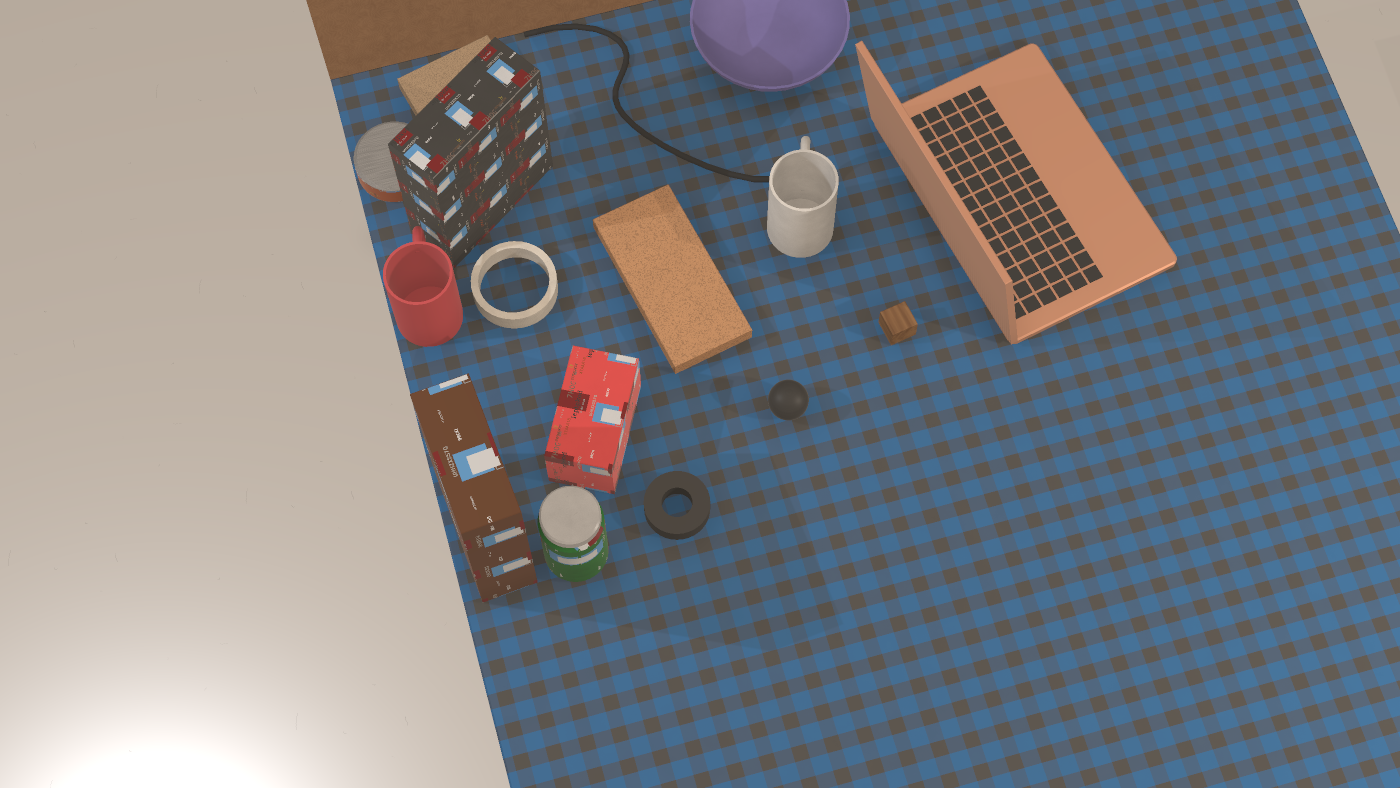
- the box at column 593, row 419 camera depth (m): 2.37
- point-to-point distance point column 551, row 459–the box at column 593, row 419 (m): 0.06
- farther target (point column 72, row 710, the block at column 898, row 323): point column 72, row 710
